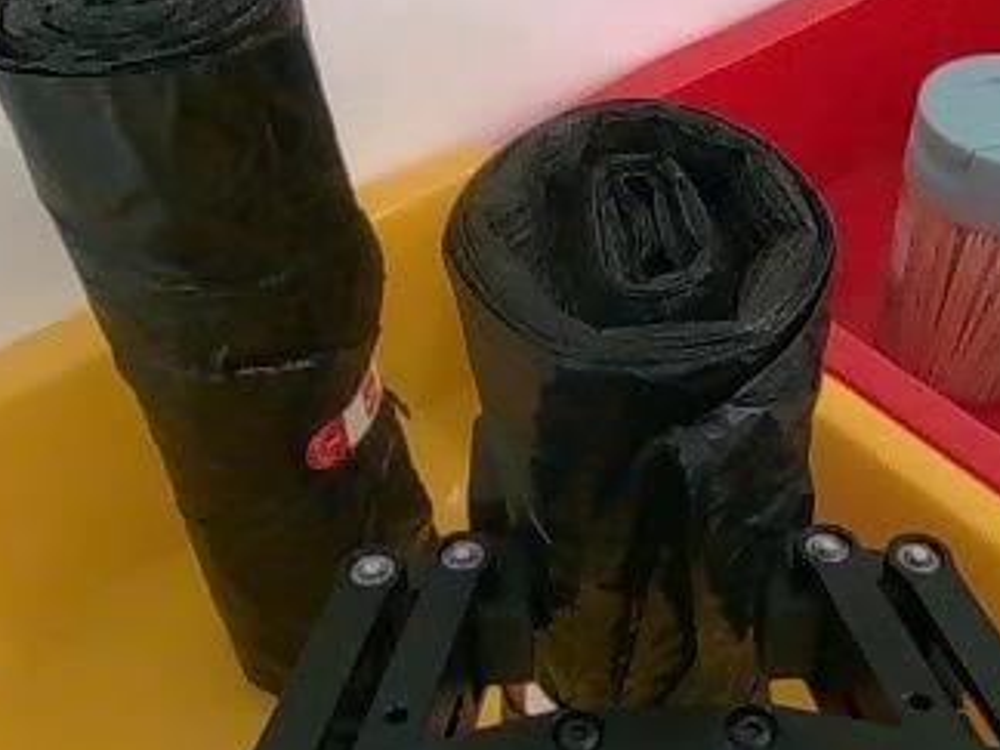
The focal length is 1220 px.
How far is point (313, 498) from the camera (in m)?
0.222
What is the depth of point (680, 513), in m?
0.143
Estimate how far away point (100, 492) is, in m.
0.275
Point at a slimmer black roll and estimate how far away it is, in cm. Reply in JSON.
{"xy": [143, 41], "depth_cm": 16.5}
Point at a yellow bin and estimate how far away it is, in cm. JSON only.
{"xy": [38, 699], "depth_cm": 27.1}
